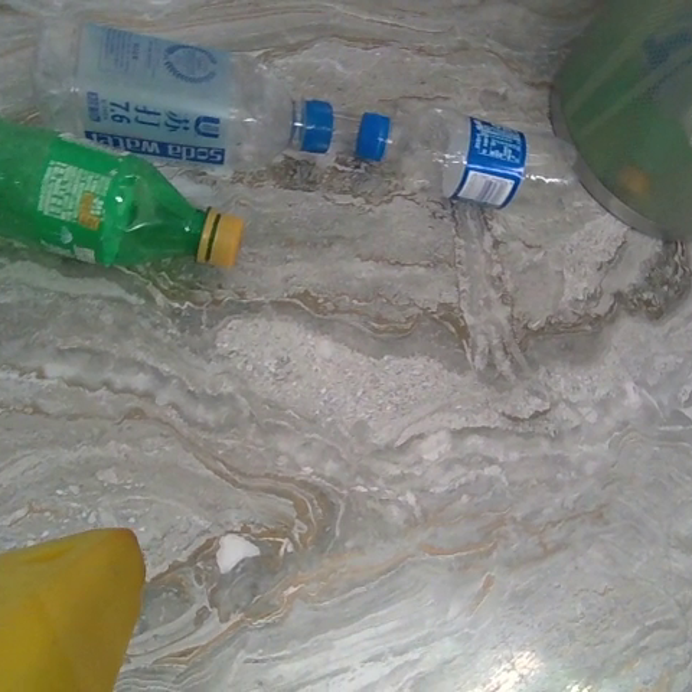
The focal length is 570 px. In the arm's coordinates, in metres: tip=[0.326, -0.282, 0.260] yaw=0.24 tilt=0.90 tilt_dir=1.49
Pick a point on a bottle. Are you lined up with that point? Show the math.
Bottle: pixel (88, 202)
Where the gripper would land if it went straight down: (257, 571)
Offset right in the picture ~ -0.105 m
Offset up in the picture ~ 0.164 m
Picture right, in the arm's axes = (cos(yaw), sin(yaw)) = (cos(0.24), sin(0.24)) = (0.971, 0.238)
Picture up, in the arm's axes = (-sin(yaw), cos(yaw)) = (-0.238, 0.971)
Move = offset right * picture right + offset up * picture up = -0.105 * (0.971, 0.238) + 0.164 * (-0.238, 0.971) = (-0.141, 0.134) m
New position = tip + move = (0.326, -0.282) + (-0.141, 0.134) = (0.185, -0.148) m
Distance to move = sqrt((-0.141)**2 + 0.134**2) = 0.195 m
Lined up (within 0.02 m)? 0.195 >= 0.02, so no
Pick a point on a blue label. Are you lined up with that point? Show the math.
Blue label: pixel (496, 159)
Where the gripper would land if it went straight down: (257, 571)
Offset right in the picture ~ 0.122 m
Offset up in the picture ~ 0.259 m
Picture right, in the arm's axes = (cos(yaw), sin(yaw)) = (cos(0.24), sin(0.24)) = (0.971, 0.238)
Picture up, in the arm's axes = (-sin(yaw), cos(yaw)) = (-0.238, 0.971)
Move = offset right * picture right + offset up * picture up = 0.122 * (0.971, 0.238) + 0.259 * (-0.238, 0.971) = (0.057, 0.281) m
New position = tip + move = (0.326, -0.282) + (0.057, 0.281) = (0.383, -0.001) m
Distance to move = sqrt(0.057**2 + 0.281**2) = 0.287 m
Lined up (within 0.02 m)? 0.287 >= 0.02, so no
